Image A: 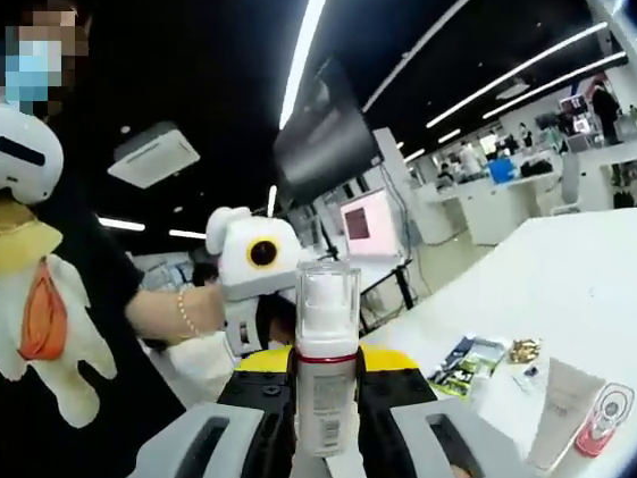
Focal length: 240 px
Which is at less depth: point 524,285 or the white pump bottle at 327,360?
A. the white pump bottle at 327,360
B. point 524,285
A
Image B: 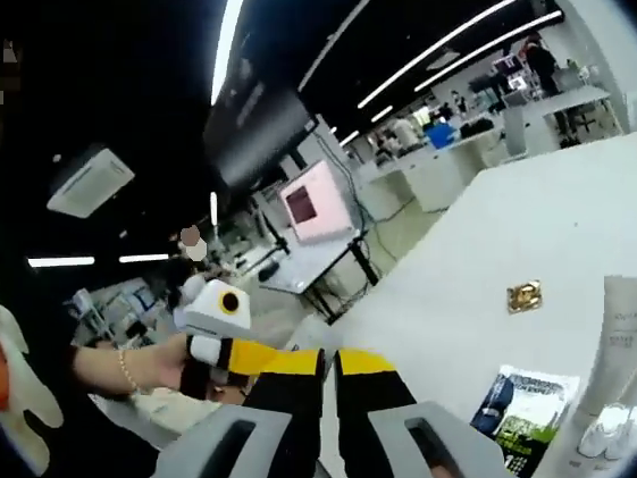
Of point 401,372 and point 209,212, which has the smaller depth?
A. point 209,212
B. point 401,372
B
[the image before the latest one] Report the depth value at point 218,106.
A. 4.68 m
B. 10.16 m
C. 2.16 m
C
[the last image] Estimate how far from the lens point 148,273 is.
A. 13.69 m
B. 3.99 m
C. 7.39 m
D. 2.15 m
B
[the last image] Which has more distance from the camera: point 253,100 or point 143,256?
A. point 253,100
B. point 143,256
B
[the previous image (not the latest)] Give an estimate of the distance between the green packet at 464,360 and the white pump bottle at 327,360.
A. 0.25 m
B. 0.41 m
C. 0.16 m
B
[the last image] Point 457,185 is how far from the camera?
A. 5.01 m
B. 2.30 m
B
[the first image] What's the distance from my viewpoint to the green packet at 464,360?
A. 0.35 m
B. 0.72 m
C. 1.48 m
A
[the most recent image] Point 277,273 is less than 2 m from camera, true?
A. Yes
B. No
A
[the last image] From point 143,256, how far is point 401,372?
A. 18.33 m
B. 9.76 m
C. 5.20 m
C
